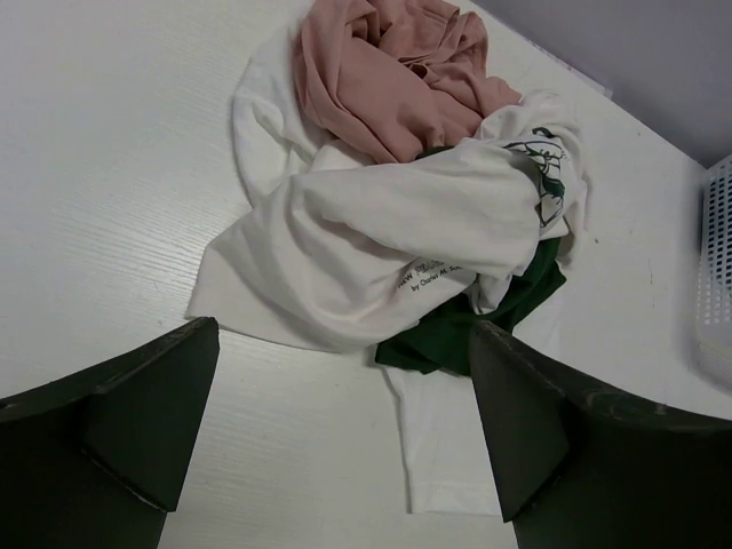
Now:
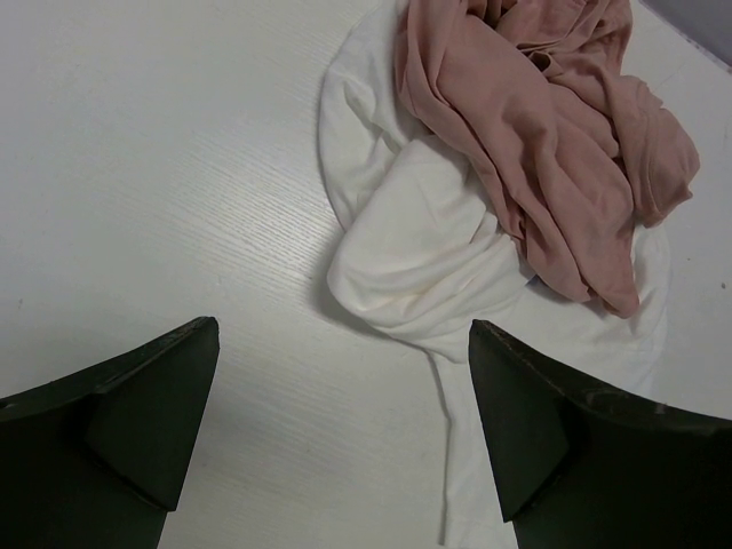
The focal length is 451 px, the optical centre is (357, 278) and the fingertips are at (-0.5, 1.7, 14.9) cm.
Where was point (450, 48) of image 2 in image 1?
[343, 65]
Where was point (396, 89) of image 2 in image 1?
[300, 105]
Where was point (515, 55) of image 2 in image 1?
[398, 67]
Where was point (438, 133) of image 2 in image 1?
[344, 138]
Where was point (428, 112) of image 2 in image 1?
[333, 121]
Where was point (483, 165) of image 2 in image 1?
[387, 162]
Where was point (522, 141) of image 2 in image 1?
[416, 138]
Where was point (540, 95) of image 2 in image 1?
[424, 99]
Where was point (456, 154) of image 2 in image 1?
[363, 155]
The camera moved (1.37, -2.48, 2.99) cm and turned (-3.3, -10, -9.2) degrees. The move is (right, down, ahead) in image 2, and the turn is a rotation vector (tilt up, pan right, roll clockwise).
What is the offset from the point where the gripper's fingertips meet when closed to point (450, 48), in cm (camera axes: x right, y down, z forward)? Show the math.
In image 1: (343, 65)
Lens distortion: small
With the camera's turn undone = (343, 65) rotated by (3.3, 10, 9.2) degrees = (461, 35)
Shift in y = 35 - 48 = -13 px
Pixels from centre = 35 - 278 = -243 px
Depth = (focal length * move down - pixels from centre * move ahead) / shift = (451 * (-2.48) - (-243) * 2.99) / (-13) = (-1118.48 - (-726.57)) / (-13) = -391.91 / (-13) = 30.1 cm
Right of the camera ≈ 6.3 cm
Down from the camera ≈ -15.5 cm
Offset = (right, down, depth) - fingertips = (6.3, -15.5, 30.1) - (-0.5, 1.7, 14.9) = (6.8, -17.2, 15.2) cm
Between the fingers? no
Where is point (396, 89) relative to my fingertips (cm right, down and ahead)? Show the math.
In image 1: (300, 105)
Lens distortion: small
With the camera's turn undone = (300, 105) rotated by (3.3, 10, 9.2) degrees = (409, 74)
Shift in y = 74 - 89 = -15 px
Pixels from centre = 74 - 278 = -204 px
Depth = (focal length * move down - pixels from centre * move ahead) / shift = (451 * (-2.48) - (-204) * 2.99) / (-15) = (-1118.48 - (-609.96)) / (-15) = -508.52 / (-15) = 33.9 cm
Right of the camera ≈ 3.0 cm
Down from the camera ≈ -14.4 cm
Offset = (right, down, depth) - fingertips = (3.0, -14.4, 33.9) - (-0.5, 1.7, 14.9) = (3.5, -16.1, 19.0) cm
Between the fingers? no
